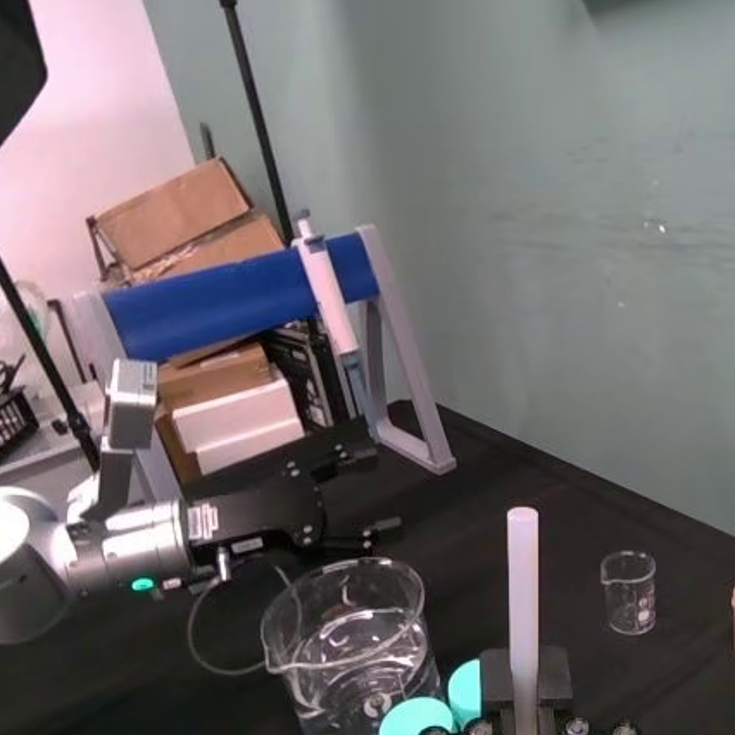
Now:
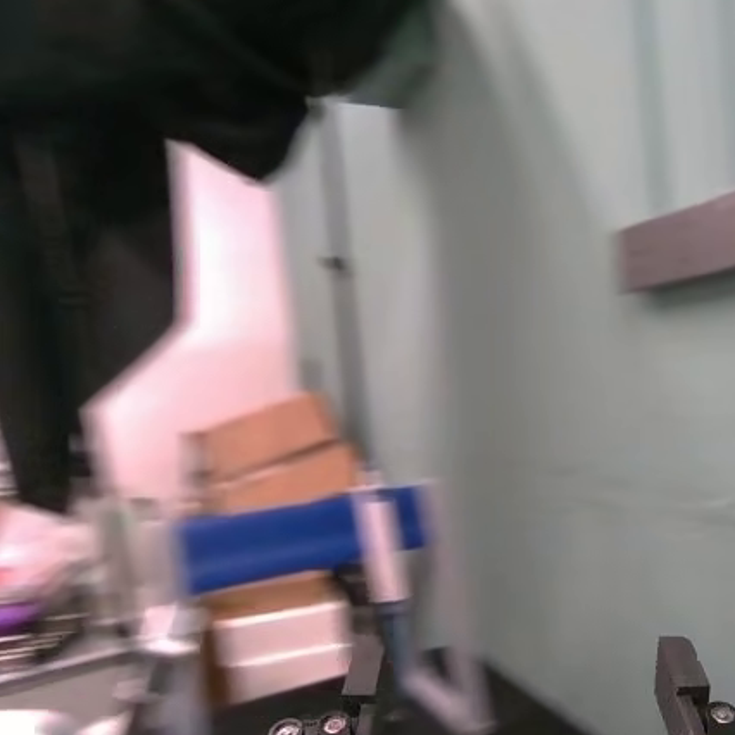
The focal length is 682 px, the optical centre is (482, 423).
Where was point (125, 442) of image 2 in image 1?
[13, 238]
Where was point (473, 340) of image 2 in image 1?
[391, 80]
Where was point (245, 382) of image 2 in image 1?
[135, 157]
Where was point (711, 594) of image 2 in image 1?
[654, 325]
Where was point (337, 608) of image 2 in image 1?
[281, 386]
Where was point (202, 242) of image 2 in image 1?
out of view
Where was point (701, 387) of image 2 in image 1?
[645, 108]
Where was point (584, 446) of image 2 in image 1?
[521, 188]
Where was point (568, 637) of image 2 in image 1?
[515, 385]
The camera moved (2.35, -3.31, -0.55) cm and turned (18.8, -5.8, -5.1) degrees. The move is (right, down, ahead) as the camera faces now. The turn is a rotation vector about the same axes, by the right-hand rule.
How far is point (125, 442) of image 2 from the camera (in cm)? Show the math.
In image 1: (13, 238)
Lens distortion: small
Without the rotation = (13, 238) rotated by (-18.8, 5.8, 5.1) degrees = (131, 436)
Shift in x = 131 - 125 = 6 px, too small to triangulate
Estimated depth: about 249.0 cm
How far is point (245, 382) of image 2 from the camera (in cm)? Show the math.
In image 1: (135, 157)
Lens distortion: small
Without the rotation = (135, 157) rotated by (-18.8, 5.8, 5.1) degrees = (252, 376)
Shift in x = 252 - 245 = 7 px, too small to triangulate
Estimated depth: about 265.9 cm
